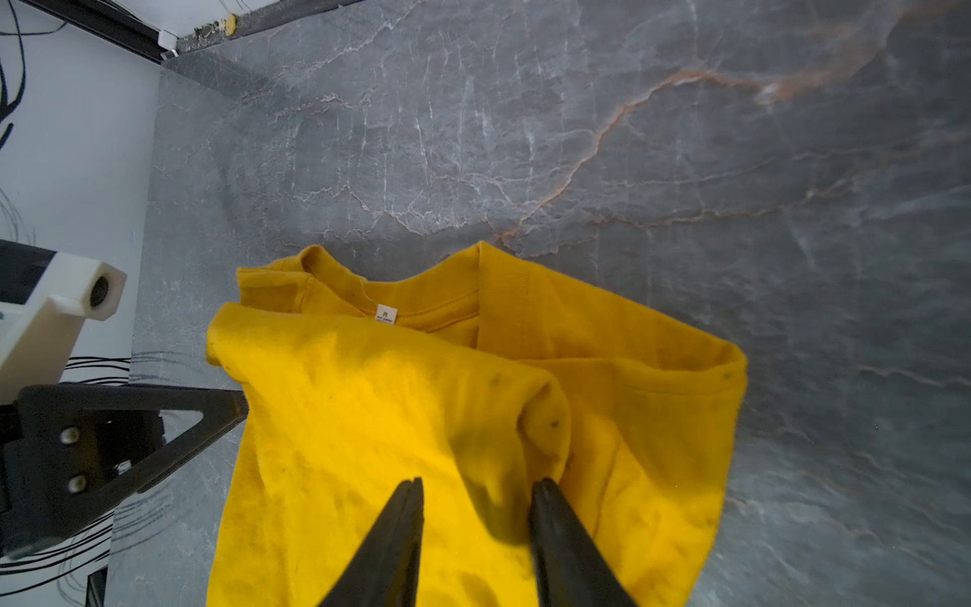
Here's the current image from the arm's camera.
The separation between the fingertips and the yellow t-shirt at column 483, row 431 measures 0.6 inches.
